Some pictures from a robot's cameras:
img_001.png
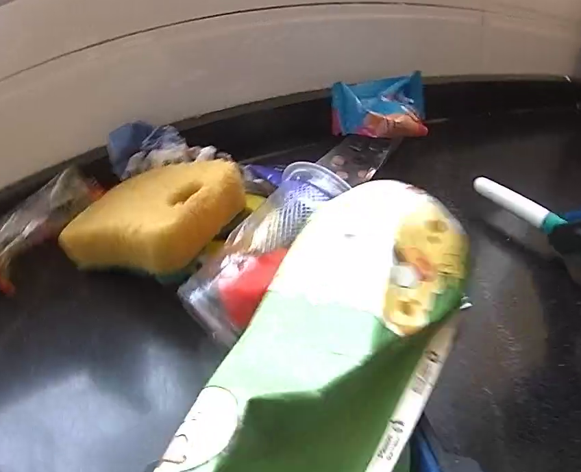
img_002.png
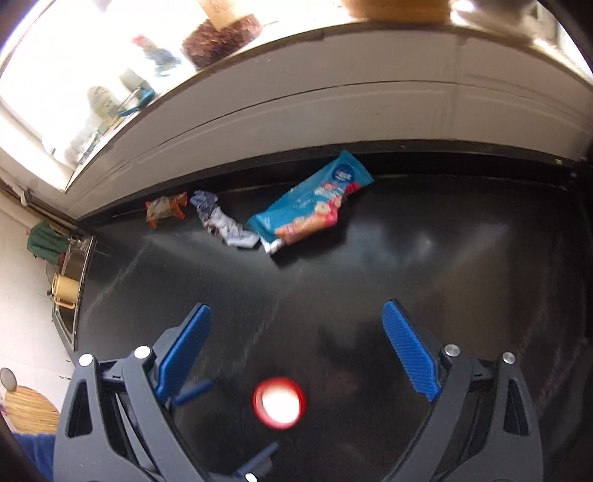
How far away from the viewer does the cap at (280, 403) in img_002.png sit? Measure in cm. Approx. 18.5 centimetres
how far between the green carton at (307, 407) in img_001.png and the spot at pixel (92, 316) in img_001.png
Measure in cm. Approx. 16.2 centimetres
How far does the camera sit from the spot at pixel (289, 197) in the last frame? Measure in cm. Approx. 23.5 centimetres
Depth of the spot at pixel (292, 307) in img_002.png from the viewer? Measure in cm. Approx. 22.8 centimetres
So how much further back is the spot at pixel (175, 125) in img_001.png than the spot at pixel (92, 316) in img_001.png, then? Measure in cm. Approx. 8.9 centimetres
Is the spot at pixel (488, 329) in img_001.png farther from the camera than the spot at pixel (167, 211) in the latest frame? Nope
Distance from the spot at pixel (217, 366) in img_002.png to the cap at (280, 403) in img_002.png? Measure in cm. Approx. 9.0 centimetres
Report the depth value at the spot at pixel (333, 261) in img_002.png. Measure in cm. Approx. 23.1 centimetres
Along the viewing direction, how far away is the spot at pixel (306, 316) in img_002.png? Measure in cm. Approx. 21.9 centimetres
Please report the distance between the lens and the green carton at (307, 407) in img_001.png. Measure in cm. Approx. 7.8 centimetres
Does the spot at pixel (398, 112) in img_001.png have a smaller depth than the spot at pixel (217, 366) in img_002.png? Nope
